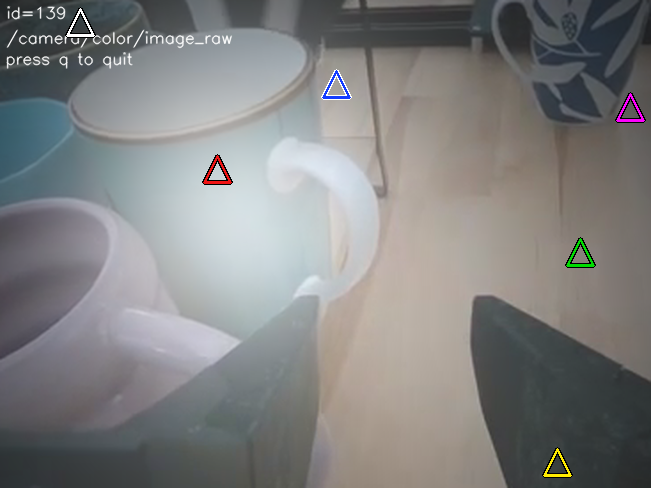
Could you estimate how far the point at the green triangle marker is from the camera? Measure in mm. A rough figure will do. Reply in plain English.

Roughly 344 millimetres.

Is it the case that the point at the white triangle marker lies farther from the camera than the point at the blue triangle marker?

no

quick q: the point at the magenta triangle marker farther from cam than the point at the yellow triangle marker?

yes

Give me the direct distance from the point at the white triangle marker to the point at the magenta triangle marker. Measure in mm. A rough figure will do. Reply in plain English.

I'd say 417 millimetres.

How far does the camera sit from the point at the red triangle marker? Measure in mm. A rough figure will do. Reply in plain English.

I'd say 189 millimetres.

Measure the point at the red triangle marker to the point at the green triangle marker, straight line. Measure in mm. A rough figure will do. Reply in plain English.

Around 248 millimetres.

